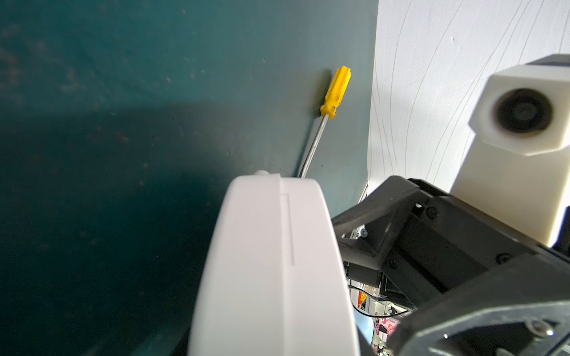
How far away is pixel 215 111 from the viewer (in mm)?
102

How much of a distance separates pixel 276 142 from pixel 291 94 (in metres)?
0.04

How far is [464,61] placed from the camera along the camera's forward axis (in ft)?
1.62

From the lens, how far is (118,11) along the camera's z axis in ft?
0.20

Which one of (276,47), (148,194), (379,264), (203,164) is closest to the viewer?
(148,194)

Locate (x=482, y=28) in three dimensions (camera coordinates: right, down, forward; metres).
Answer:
(0.394, -0.280, 0.464)

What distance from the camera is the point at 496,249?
123 mm

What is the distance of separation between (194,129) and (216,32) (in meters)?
0.04

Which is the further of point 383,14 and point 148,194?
point 383,14

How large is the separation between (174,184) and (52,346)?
0.06 m

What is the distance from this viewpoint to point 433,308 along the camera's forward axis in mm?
96

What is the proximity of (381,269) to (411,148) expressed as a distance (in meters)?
0.51

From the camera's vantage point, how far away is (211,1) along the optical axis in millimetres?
91

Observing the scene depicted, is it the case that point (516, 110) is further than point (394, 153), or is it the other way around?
point (394, 153)

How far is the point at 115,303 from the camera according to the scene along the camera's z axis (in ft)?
0.24

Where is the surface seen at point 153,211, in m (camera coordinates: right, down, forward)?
(-0.049, 0.012, 0.081)

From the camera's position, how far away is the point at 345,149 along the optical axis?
35.5 centimetres
